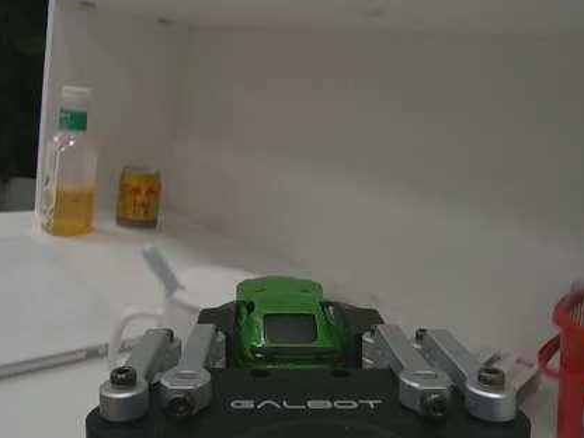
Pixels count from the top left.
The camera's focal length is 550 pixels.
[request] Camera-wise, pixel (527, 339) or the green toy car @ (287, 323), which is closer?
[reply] The green toy car @ (287, 323)
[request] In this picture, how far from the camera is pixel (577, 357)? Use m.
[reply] About 0.38 m
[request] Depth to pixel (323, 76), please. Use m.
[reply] About 0.74 m
